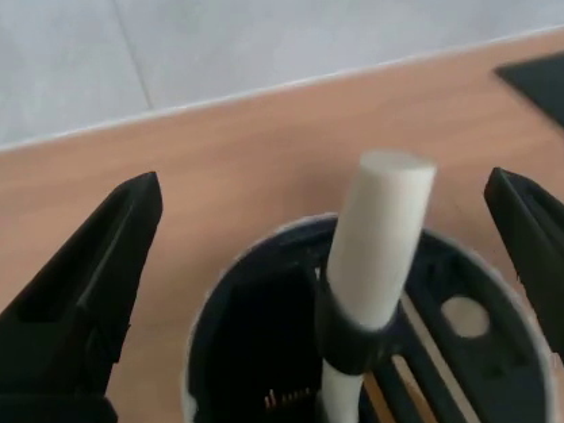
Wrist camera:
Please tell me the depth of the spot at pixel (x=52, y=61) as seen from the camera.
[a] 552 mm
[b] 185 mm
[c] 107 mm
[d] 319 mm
[a]
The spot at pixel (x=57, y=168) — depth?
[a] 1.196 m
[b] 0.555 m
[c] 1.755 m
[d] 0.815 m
[b]
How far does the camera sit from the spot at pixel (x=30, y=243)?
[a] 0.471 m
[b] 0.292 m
[a]
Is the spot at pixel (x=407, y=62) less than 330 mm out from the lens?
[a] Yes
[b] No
[b]
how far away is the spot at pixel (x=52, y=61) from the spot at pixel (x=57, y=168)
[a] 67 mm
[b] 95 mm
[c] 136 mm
[c]
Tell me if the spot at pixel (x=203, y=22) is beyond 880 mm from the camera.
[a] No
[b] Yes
[a]
